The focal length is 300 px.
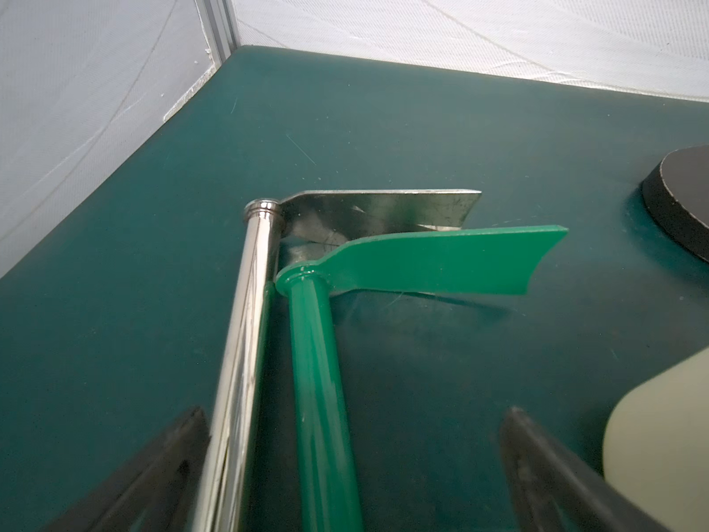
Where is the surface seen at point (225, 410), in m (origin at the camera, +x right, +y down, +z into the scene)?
(-0.054, 0.056, 0.125)

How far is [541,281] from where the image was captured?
0.189 metres

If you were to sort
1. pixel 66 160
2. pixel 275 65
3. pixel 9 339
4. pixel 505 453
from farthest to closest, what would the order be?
pixel 275 65
pixel 66 160
pixel 9 339
pixel 505 453

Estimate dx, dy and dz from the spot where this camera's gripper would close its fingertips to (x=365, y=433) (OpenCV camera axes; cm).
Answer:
(0.6, 2.6, 4.5)

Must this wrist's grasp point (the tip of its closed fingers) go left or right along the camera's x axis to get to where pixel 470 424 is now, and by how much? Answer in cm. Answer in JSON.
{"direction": "right", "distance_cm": 5.6}

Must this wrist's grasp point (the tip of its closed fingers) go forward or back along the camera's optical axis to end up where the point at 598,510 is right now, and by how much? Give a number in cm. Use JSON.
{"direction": "back", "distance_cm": 3.5}

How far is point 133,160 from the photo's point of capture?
0.257 m

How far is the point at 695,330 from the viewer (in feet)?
0.564

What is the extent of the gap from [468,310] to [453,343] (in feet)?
0.074

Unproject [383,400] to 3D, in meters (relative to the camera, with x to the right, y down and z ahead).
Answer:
(0.015, 0.062, 0.150)

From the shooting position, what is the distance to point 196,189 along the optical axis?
9.33 inches

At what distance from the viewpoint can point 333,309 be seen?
17.8 centimetres

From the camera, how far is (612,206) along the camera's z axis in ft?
0.750

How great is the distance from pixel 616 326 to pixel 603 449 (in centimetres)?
7.5

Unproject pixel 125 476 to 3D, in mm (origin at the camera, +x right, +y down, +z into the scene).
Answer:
(-51, 44, 68)

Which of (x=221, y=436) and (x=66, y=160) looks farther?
(x=66, y=160)

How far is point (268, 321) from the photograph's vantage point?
0.156m

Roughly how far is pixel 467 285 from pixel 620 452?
3.44 inches

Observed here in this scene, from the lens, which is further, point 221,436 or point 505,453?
point 221,436

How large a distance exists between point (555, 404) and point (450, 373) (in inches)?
2.02

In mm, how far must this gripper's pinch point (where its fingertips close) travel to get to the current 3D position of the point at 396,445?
55

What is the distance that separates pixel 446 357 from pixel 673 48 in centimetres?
41.7

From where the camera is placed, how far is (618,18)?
0.304 meters

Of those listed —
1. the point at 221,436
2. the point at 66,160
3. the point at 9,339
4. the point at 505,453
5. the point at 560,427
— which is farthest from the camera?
the point at 66,160

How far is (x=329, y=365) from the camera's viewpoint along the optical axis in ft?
0.468

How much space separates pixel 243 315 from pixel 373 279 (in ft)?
0.241
